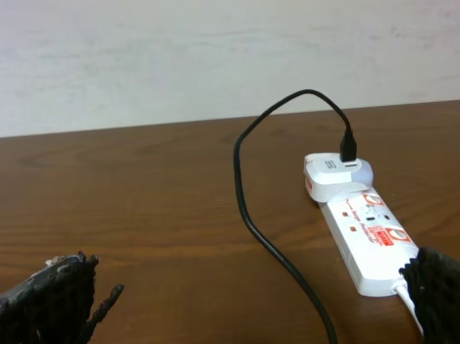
Query: When a scanner sweeps this picture from top to bottom, does it reach the white adapter located at [335, 172] earlier than the socket located at [365, 231]?
Result: yes
Query: If this photo were rotated 180 degrees, which side would the socket located at [365, 231] be on, left or right?
Result: left
Query: To get the socket located at [365, 231] more centred, should the arm rotate the camera a bit right?
Result: yes
